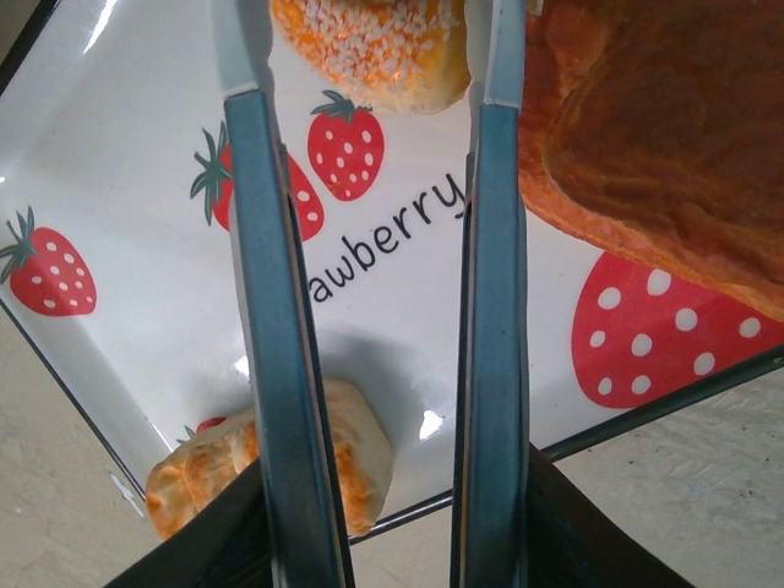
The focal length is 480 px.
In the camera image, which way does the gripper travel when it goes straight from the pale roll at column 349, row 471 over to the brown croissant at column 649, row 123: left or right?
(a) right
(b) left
(a)

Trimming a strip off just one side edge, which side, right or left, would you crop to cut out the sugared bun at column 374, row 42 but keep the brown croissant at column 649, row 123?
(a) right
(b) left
(b)

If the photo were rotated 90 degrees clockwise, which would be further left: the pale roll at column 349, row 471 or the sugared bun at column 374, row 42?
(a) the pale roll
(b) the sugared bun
(a)

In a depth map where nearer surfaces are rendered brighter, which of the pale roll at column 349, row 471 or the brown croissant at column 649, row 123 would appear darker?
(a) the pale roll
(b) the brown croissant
(a)

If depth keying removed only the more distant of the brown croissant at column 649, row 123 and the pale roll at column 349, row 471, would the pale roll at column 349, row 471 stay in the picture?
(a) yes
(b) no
(b)

